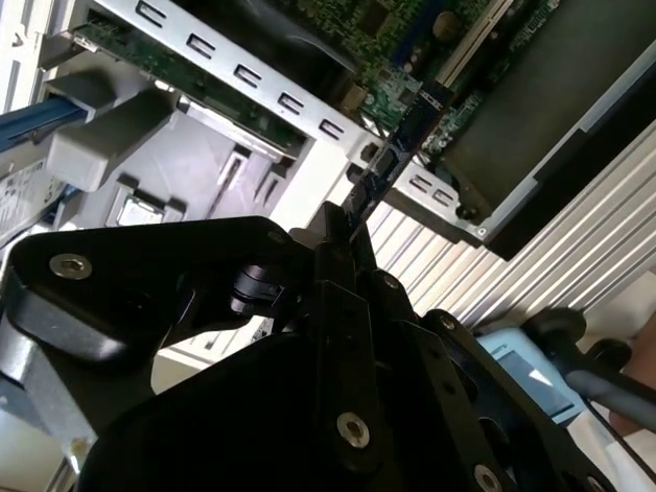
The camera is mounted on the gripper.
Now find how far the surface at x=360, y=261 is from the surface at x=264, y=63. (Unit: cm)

10.3 cm

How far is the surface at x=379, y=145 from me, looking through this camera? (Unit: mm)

199 mm

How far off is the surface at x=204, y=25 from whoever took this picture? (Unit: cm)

16.9 cm

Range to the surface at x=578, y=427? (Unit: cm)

66.5 cm

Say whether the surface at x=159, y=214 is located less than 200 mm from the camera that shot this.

no

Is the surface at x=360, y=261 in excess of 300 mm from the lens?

no

